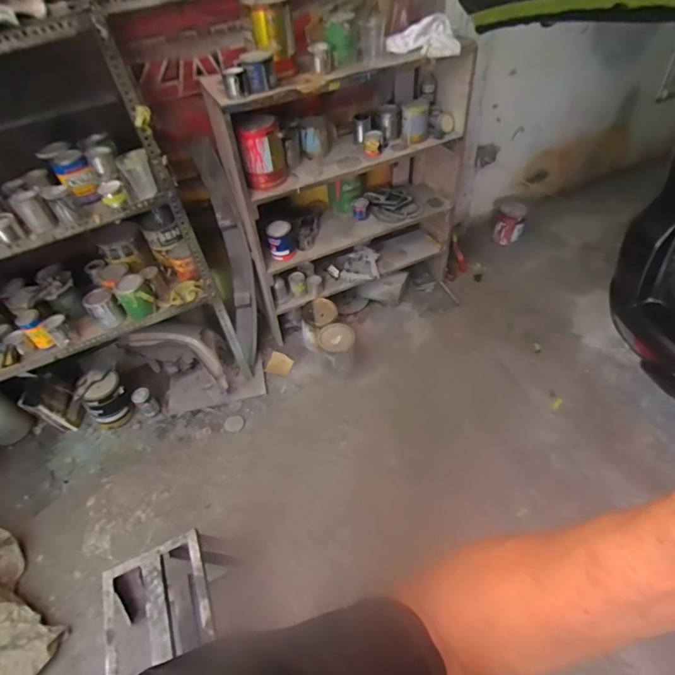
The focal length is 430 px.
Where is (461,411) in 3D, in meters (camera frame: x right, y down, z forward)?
(0.506, 0.302, 1.753)

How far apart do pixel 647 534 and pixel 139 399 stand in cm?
188.2

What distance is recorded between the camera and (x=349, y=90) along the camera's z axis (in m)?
1.88

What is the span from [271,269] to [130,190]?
61.4 cm

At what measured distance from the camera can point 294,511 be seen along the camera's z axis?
5.114ft

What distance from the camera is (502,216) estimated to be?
90.97 inches

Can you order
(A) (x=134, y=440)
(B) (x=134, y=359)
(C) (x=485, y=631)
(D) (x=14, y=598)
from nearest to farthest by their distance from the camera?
(C) (x=485, y=631), (D) (x=14, y=598), (A) (x=134, y=440), (B) (x=134, y=359)

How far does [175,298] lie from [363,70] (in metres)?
1.02

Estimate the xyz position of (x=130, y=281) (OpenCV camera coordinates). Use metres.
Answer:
(-0.728, -0.199, 1.515)

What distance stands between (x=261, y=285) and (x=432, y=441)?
0.94 m

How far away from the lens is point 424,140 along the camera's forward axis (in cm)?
175.3

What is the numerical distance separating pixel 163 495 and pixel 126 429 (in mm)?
380

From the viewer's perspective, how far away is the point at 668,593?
8.02 inches

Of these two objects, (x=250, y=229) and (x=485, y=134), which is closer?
(x=250, y=229)

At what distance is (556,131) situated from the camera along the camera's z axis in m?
2.36

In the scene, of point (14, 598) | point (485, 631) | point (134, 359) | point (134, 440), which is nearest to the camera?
point (485, 631)

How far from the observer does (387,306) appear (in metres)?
2.17

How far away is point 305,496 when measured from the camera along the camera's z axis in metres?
1.58

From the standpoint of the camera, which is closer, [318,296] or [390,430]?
[390,430]

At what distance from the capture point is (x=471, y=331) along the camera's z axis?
6.582 feet

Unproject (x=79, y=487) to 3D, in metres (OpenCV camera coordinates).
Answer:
(-1.037, 0.606, 1.730)

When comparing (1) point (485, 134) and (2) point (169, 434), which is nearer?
(2) point (169, 434)

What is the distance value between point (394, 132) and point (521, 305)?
1.03 m
